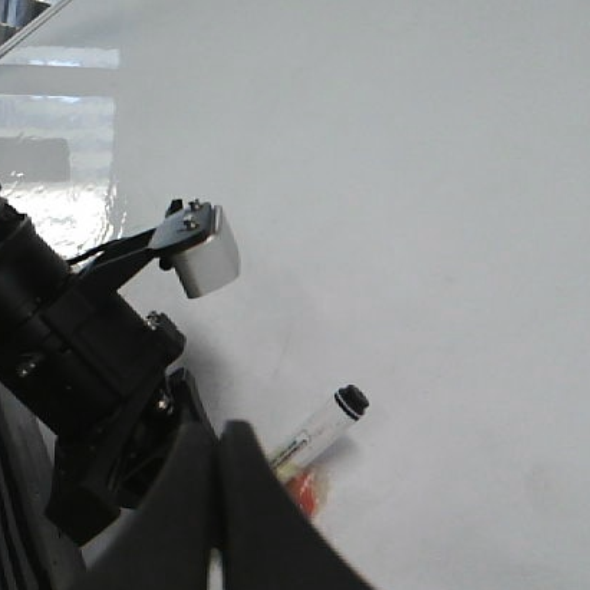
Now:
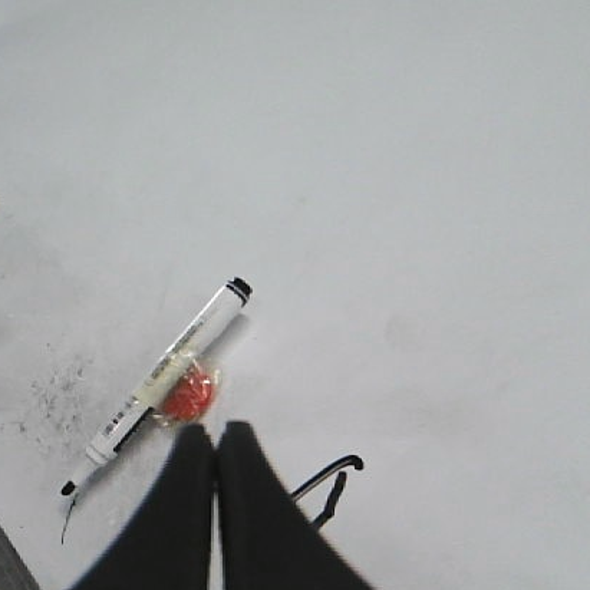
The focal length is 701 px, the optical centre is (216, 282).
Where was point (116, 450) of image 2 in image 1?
hidden
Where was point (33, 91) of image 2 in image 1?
[180, 79]
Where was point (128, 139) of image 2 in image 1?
[269, 159]
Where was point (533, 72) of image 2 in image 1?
out of view
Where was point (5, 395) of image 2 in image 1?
hidden
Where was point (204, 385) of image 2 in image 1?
[311, 490]
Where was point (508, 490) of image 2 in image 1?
out of view
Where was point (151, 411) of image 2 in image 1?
hidden
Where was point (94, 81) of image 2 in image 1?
[242, 78]
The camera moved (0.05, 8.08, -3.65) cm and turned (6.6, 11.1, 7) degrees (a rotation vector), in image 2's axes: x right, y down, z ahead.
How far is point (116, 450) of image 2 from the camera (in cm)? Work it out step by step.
In image 1: hidden, so can't triangulate
Depth by eye ≈ 35.3 cm
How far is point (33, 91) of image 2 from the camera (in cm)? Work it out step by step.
In image 1: (180, 79)
Lens distortion: small
With the camera's turn undone = (180, 79) rotated by (-6.6, -11.1, -7) degrees = (24, 173)
Shift in y = 173 − 91 = 82 px
Pixels from centre = 173 − 282 = -109 px
Depth = (focal length × move down − pixels from centre × move ahead) ÷ shift = (701 × 8.08 − (-109) × (-3.65)) ÷ 82 = (5664.08 − 397.85) ÷ 82 = 5266.23 ÷ 82 = 64.2 cm
